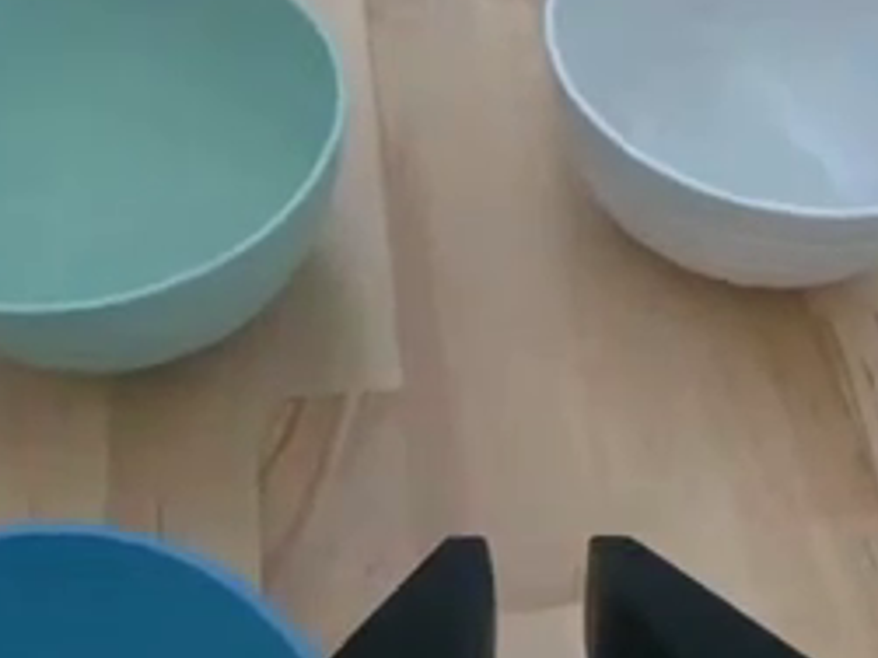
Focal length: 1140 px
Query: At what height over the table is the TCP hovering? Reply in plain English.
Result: The drop is 200 mm.
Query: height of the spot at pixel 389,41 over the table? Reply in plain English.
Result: It's 0 mm up.
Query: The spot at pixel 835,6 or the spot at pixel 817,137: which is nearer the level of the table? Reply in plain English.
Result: It's the spot at pixel 817,137.
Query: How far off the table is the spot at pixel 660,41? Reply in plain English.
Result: Its height is 38 mm.
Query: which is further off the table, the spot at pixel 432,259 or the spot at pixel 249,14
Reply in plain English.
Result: The spot at pixel 249,14 is higher.
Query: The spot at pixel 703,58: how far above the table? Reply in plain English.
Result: Its height is 30 mm.
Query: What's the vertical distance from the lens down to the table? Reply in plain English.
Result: It's 301 mm up.
